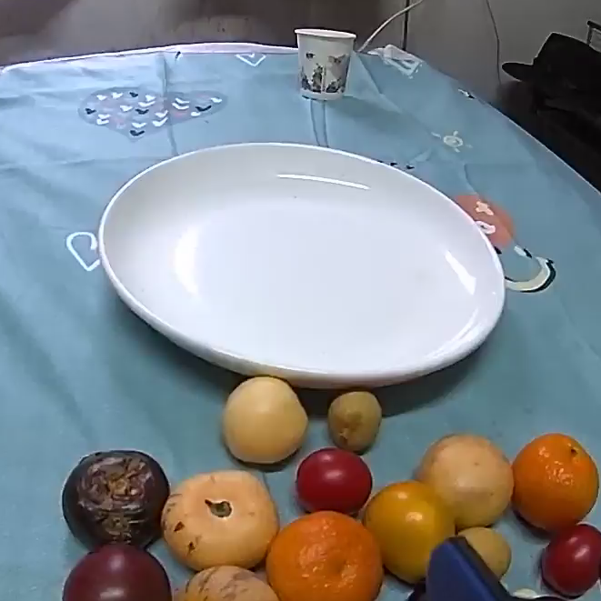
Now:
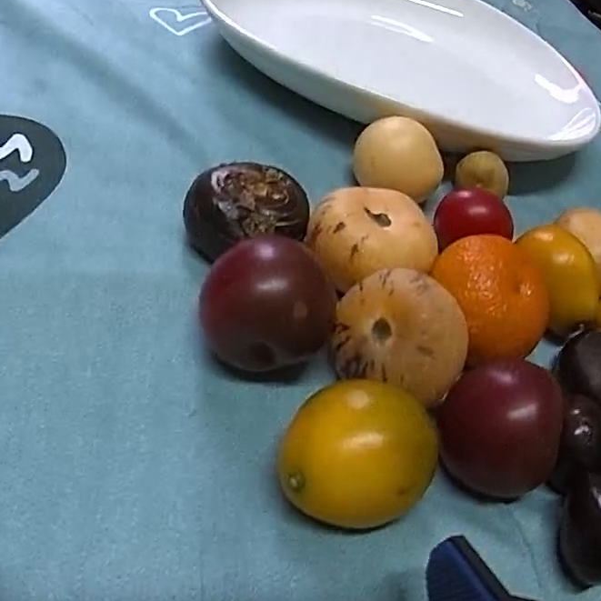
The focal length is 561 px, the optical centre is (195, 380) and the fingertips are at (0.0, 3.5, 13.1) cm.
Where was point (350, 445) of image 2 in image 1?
out of view
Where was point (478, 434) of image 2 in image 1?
out of view
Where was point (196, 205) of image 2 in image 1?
[69, 503]
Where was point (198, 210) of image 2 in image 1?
[71, 507]
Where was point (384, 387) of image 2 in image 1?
out of view
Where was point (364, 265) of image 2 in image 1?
[199, 560]
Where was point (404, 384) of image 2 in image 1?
out of view
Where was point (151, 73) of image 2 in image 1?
[56, 328]
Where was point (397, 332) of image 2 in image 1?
out of view
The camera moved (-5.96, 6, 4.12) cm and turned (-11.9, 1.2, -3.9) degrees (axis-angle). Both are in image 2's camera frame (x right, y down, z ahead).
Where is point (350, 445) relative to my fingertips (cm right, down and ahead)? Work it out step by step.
Match in image 1: out of view, so can't triangulate
Depth by eye ≈ 12.6 cm
Right of the camera = (x - centre x) · depth / focal length = (350 - 195) · 12.6 / 561 = 3.5 cm
Down from the camera = (y - centre y) · depth / focal length = (445 - 380) · 12.6 / 561 = 1.5 cm
From the fingertips = (right, down, depth) - fingertips = (3.5, 1.5, 12.6) - (0.0, 3.5, 13.1) = (3.5, -2.0, -0.5) cm
If I closed now, would that point be between the fingertips? no
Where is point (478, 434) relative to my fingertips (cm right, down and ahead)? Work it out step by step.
Match in image 1: out of view, so can't triangulate
Depth by eye ≈ 13.7 cm
Right of the camera ≈ 7.6 cm
Down from the camera ≈ 1.5 cm
From the fingertips = (right, down, depth) - fingertips = (7.6, 1.5, 13.7) - (0.0, 3.5, 13.1) = (7.6, -2.0, 0.6) cm
If I closed now, would that point be between the fingertips? no
